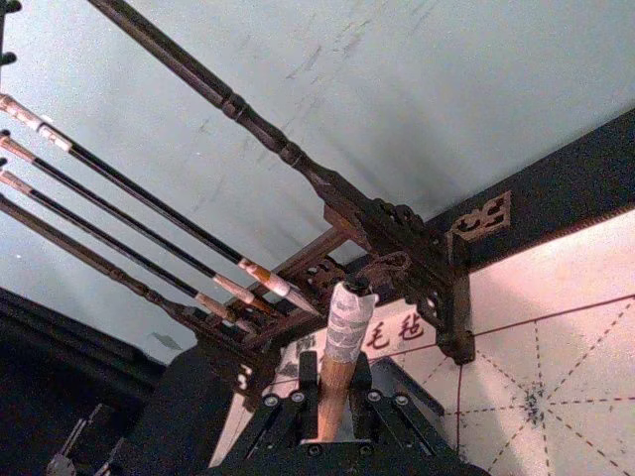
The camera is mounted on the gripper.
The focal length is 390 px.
Q1. What's the distance to the spot at (x=457, y=60) from the camera position (cm)?
A1. ~27 cm.

Q2. From the camera's viewpoint, is the spot at (x=270, y=235) closer in than the spot at (x=73, y=387)? Reply YES or NO.
A2. YES.

Q3. Which is at less depth: the spot at (x=176, y=120) or the spot at (x=227, y=196)?
A3. The spot at (x=176, y=120).

Q4. does the camera sit more than 30 cm from the spot at (x=124, y=199)
Reply YES or NO.
A4. YES.

